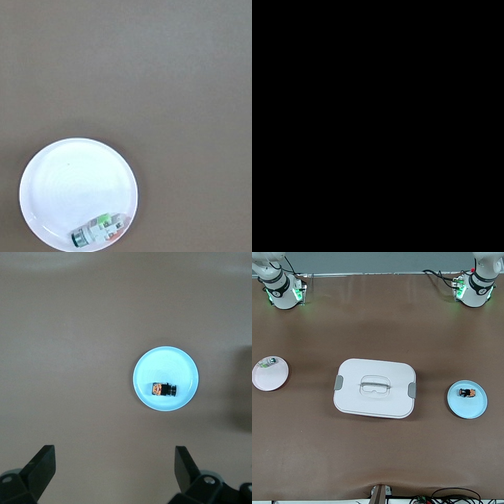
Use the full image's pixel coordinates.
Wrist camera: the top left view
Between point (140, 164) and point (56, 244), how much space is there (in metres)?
0.182

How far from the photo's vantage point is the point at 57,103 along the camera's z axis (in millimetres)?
617

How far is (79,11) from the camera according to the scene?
605mm

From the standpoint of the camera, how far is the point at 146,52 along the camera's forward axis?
0.616 meters

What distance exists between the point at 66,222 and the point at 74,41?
28.3 cm

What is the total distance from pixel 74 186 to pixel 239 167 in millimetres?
257

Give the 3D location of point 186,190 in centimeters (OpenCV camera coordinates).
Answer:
(9.4, 10.1, 64.1)

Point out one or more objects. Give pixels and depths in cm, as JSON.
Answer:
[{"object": "pink plate", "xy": [72, 183], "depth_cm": 62.8}]

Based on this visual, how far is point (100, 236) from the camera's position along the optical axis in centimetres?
61.1

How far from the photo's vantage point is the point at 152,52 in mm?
617

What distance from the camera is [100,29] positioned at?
0.609 meters

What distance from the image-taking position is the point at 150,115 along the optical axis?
626 millimetres

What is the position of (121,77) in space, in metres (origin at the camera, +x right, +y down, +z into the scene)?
(-0.008, -0.073, 0.618)

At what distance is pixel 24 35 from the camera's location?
1.983 feet

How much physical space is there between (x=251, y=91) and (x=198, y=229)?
23.0 centimetres
